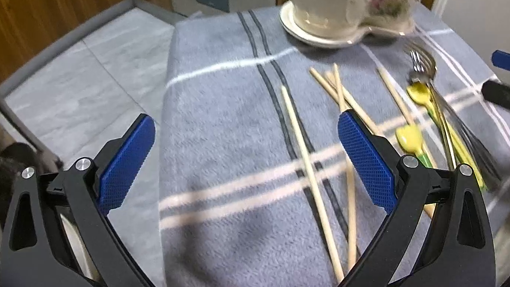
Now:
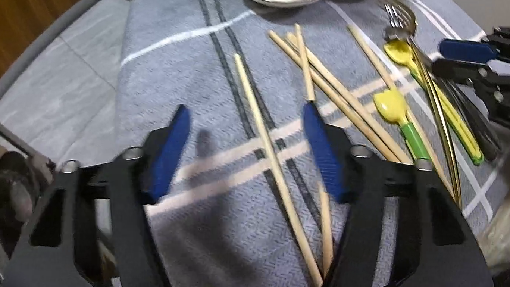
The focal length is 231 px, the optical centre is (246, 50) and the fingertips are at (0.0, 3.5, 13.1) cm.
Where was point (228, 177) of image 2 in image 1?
[272, 191]
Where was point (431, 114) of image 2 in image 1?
[442, 148]
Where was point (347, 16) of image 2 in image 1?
[377, 59]
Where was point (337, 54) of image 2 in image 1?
[367, 93]
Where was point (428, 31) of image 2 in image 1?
[445, 75]
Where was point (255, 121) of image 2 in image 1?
[298, 145]
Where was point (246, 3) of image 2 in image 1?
[290, 40]
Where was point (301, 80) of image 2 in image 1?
[337, 113]
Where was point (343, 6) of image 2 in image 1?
[373, 49]
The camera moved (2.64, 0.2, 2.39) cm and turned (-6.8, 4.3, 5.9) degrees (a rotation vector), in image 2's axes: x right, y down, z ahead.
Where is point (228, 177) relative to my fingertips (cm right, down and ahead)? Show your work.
Same point in image 1: (272, 191)
Lens distortion: too large to triangulate
Depth by eye ≈ 11.8 cm
Right of the camera ≈ -1.1 cm
Down from the camera ≈ 7.3 cm
From the fingertips = (right, down, depth) - fingertips = (-1.1, 7.3, 11.8) - (0.0, 3.5, 13.1) = (-1.1, 3.8, -1.3) cm
Would closing now pinch that exact spot? no
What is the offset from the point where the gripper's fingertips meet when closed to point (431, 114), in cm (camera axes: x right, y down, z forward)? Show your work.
Same point in image 1: (442, 148)
Lens distortion: too large to triangulate
Depth by eye ≈ 13.1 cm
Right of the camera ≈ 14.3 cm
Down from the camera ≈ 5.0 cm
From the fingertips = (right, down, depth) - fingertips = (14.3, 5.0, 13.1) - (0.0, 3.5, 13.1) = (14.3, 1.5, 0.0) cm
Would closing now pinch that exact spot? no
